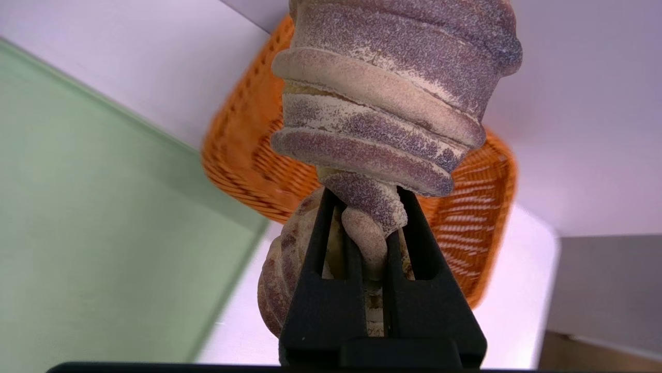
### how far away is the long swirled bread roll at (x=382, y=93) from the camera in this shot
roughly 7.9 centimeters

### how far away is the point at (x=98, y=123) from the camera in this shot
roughly 30.8 centimeters

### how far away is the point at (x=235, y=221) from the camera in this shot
roughly 33.7 centimeters

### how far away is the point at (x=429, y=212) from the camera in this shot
roughly 40.9 centimeters

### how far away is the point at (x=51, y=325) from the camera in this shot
roughly 26.9 centimeters

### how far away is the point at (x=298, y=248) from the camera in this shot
roughly 10.1 centimeters

